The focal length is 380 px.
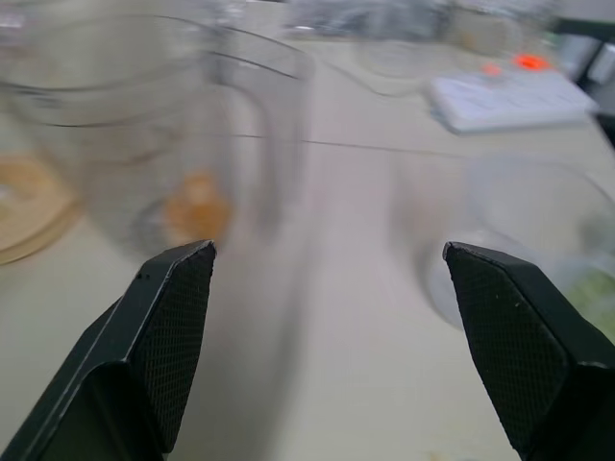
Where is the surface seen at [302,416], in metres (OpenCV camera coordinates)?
(-0.002, 0.114, 0.234)

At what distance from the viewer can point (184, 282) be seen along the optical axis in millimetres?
77

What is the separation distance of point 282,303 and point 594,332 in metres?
0.236

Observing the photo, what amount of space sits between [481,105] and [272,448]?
16.09 inches

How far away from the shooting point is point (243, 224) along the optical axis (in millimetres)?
330

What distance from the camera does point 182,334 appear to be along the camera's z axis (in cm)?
7.3

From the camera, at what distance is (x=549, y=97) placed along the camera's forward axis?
44.7 cm

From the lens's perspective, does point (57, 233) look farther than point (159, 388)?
Yes

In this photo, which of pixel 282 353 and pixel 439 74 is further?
pixel 439 74

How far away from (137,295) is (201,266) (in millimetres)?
24

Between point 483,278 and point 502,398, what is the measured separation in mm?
24

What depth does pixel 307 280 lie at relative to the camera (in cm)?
29.8

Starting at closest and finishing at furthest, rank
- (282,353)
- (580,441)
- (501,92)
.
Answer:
(580,441) < (282,353) < (501,92)

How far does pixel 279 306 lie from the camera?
282 millimetres

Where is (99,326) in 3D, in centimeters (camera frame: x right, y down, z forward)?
(-3.3, 1.5, 6.1)

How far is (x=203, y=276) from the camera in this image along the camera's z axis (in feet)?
0.296

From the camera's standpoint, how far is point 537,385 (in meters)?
0.063

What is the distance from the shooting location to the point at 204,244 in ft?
0.316

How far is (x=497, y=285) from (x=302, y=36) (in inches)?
22.69

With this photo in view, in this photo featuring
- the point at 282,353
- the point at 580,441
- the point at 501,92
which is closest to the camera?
the point at 580,441

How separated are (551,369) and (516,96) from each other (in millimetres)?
476

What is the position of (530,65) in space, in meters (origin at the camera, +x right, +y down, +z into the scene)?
(0.299, -0.218, 0.501)
